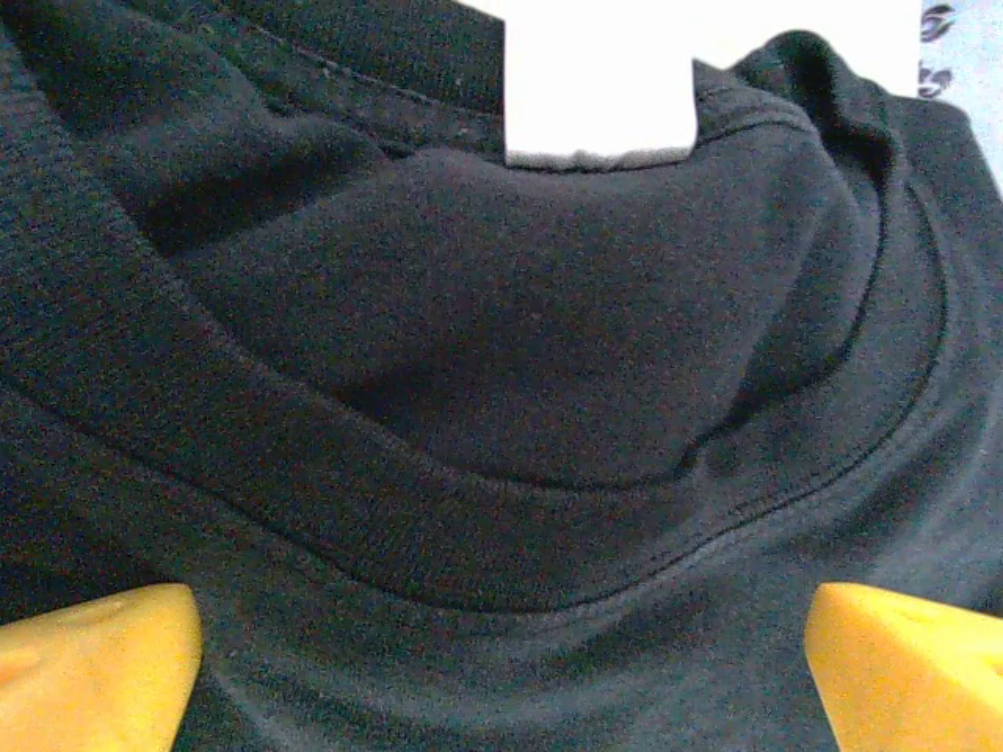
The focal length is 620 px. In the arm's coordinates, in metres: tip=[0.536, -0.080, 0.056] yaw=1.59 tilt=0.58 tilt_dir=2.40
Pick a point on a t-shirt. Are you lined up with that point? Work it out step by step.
T-shirt: pixel (503, 458)
Going straight down, the gripper lands at: (505, 614)
Offset right in the picture ≈ -0.001 m
Offset up in the picture ≈ 0.024 m
Picture right, in the arm's axes = (cos(yaw), sin(yaw)) = (cos(1.59), sin(1.59)) = (-0.019, 1.000)
Picture up, in the arm's axes = (-sin(yaw), cos(yaw)) = (-1.000, -0.019)
Move = offset right · picture right + offset up · picture up = -0.001 · (-0.019, 1.000) + 0.024 · (-1.000, -0.019) = (-0.024, -0.001) m
Target = tip + move = (0.536, -0.080) + (-0.024, -0.001) = (0.512, -0.081) m
Distance to move = √((-0.024)² + (-0.001)²) = 0.024 m
Lined up (within 0.02 m)? 0.024 ≥ 0.02, so no
